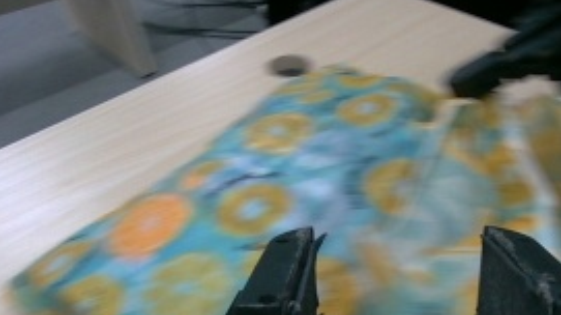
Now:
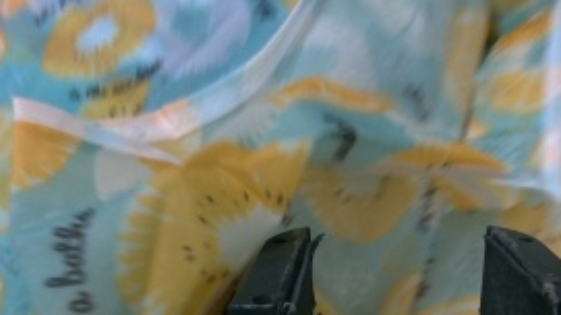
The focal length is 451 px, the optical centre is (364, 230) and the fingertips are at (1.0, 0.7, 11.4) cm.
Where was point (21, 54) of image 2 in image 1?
[199, 218]
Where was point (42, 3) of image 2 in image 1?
[208, 186]
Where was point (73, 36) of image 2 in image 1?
[233, 209]
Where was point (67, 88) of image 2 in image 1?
[231, 243]
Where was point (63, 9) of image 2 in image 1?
[224, 191]
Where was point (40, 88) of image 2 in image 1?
[213, 241]
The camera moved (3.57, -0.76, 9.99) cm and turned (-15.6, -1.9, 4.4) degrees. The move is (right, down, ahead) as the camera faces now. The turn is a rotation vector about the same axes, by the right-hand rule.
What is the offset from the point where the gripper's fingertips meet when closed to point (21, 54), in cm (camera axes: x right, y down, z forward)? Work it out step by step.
Same point in image 1: (199, 218)
Lens distortion: small
Without the rotation = (199, 218) rotated by (15.6, 1.9, -4.4) degrees = (204, 105)
Shift in x = 204 - 21 = 183 px
Pixels from centre = 204 - 364 = -160 px
Depth = (focal length * move right - pixels from centre * move ahead) / shift = (451 * 3.57 - (-160) * 9.99) / 183 = (1610.07 - (-1598.4)) / 183 = 3208.47 / 183 = 17.5 cm
Right of the camera: about -13.5 cm
Down from the camera: about -6.9 cm
Offset = (right, down, depth) - fingertips = (-13.5, -6.9, 17.5) - (1.0, 0.7, 11.4) = (-14.5, -7.6, 6.1) cm
Is that point where the fingertips would close? no
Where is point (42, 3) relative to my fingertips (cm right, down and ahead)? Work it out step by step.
Same point in image 1: (208, 186)
Lens distortion: small
Without the rotation = (208, 186) rotated by (15.6, 1.9, -4.4) degrees = (207, 69)
Shift in x = 207 - 42 = 165 px
Pixels from centre = 207 - 364 = -157 px
Depth = (focal length * move right - pixels from centre * move ahead) / shift = (451 * 3.57 - (-157) * 9.99) / 165 = (1610.07 - (-1568.43)) / 165 = 3178.5 / 165 = 19.3 cm
Right of the camera: about -14.0 cm
Down from the camera: about -9.8 cm
Offset = (right, down, depth) - fingertips = (-14.0, -9.8, 19.3) - (1.0, 0.7, 11.4) = (-15.0, -10.5, 7.9) cm
Is that point where the fingertips would close? no
